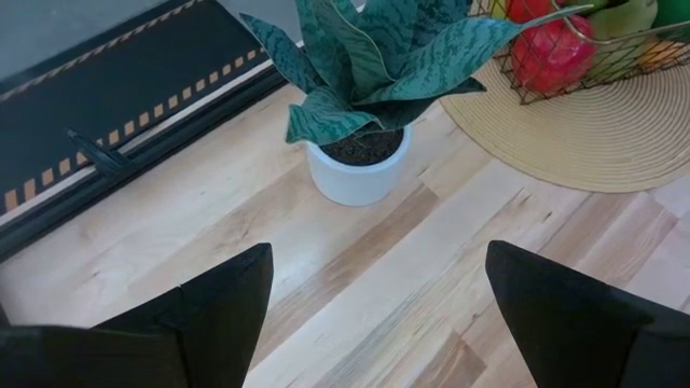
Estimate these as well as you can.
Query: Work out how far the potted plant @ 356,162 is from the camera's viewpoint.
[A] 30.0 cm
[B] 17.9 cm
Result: A
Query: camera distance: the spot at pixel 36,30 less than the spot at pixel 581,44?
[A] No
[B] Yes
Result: A
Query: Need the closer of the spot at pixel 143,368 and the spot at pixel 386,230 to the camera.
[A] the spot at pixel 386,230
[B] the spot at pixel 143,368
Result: B
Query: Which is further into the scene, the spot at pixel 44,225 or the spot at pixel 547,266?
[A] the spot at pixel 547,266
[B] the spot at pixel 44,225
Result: B
